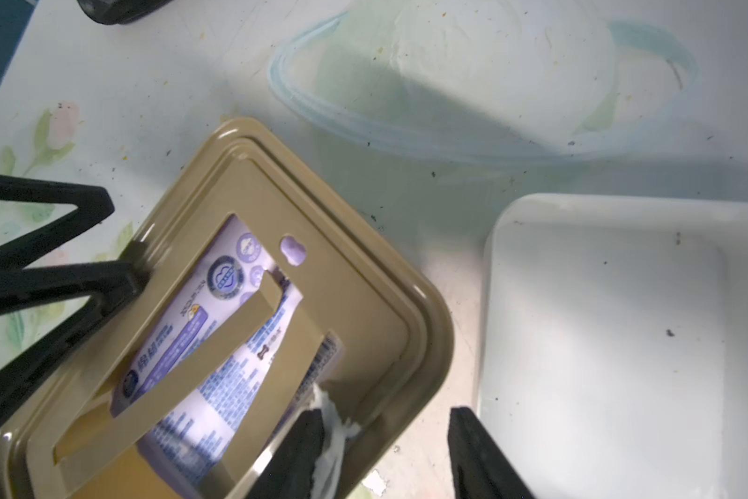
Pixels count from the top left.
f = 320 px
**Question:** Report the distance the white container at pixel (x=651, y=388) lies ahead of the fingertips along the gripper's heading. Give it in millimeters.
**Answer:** 58 millimeters

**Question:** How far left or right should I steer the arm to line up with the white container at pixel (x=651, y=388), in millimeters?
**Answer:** right by 147 millimeters

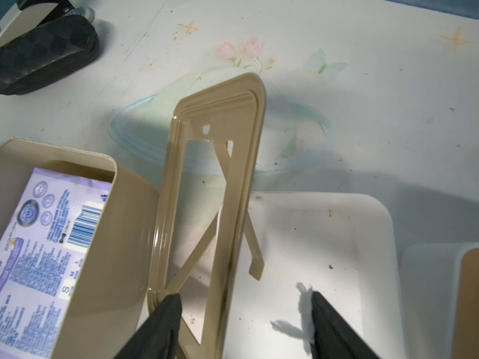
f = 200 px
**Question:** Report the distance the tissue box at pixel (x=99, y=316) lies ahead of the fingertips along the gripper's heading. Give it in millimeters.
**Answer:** 31 millimeters

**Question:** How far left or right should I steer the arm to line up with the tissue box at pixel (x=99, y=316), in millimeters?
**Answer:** left by 104 millimeters

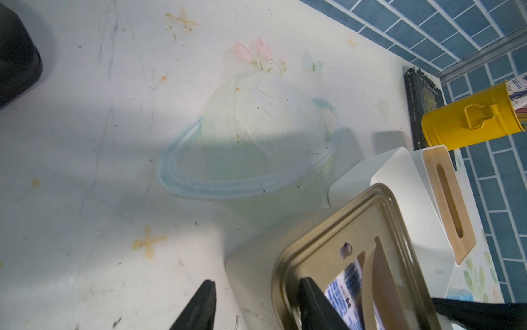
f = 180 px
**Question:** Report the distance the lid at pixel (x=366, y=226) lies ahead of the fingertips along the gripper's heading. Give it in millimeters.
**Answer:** 35 millimeters

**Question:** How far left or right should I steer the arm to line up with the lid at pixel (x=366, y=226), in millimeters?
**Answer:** right by 74 millimeters

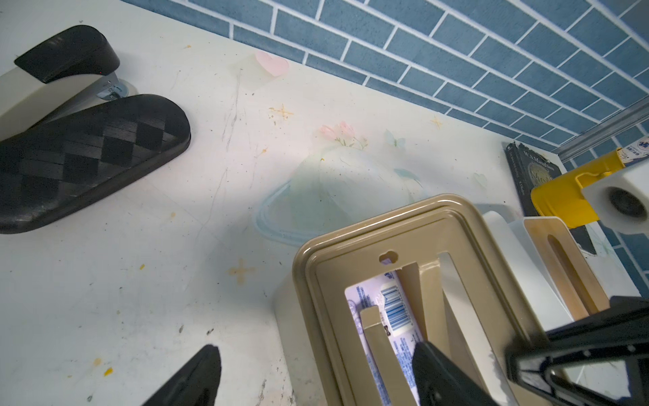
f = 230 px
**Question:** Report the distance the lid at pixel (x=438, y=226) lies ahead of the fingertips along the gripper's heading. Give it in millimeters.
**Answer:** 73 millimeters

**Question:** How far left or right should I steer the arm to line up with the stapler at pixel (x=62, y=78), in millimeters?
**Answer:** left by 208 millimeters

